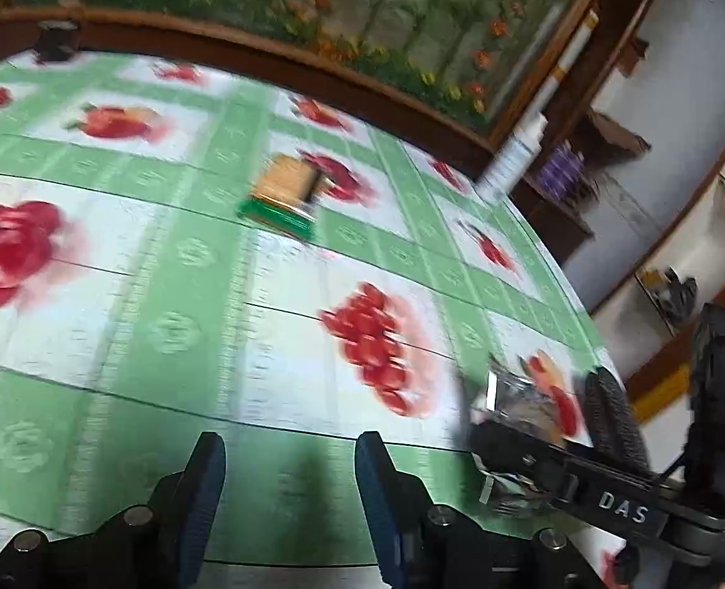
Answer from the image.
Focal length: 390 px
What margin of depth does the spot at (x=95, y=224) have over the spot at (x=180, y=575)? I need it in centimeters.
Roughly 12.2 centimetres
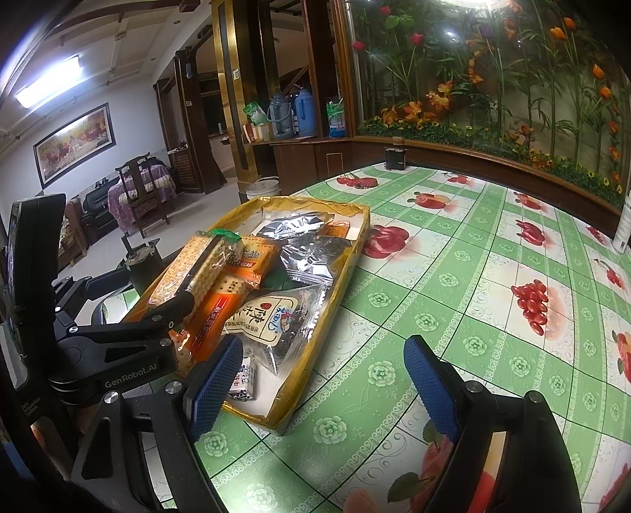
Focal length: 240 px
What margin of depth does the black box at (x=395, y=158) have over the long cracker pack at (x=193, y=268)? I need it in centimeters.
Roughly 39.6 centimetres
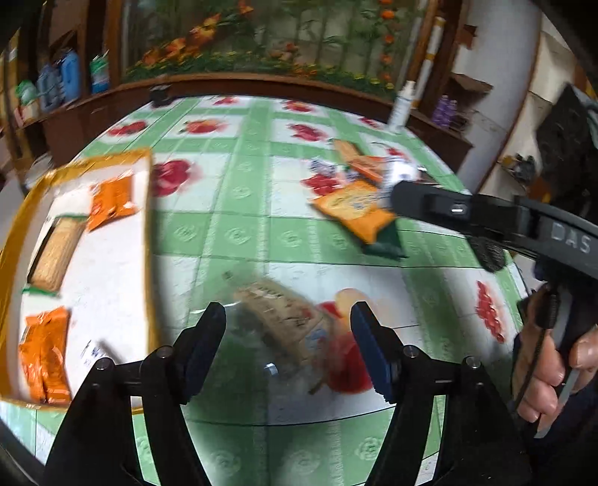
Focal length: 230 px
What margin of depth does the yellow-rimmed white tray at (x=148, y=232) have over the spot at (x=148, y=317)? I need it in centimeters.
Roughly 4.0 centimetres
